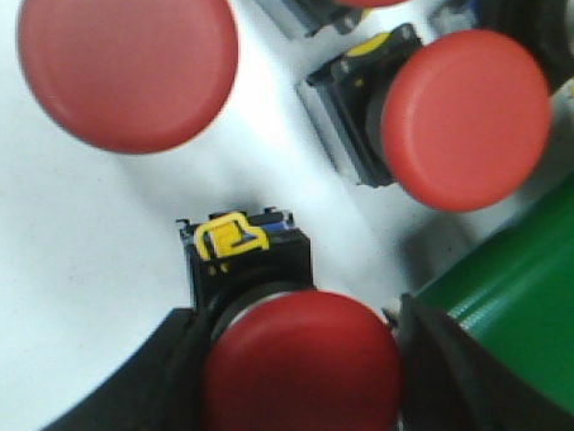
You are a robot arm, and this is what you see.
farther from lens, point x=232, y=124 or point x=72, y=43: Point x=232, y=124.
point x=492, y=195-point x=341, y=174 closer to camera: Point x=492, y=195.
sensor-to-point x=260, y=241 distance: 14.5 centimeters.
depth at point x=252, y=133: 19.6 centimeters.
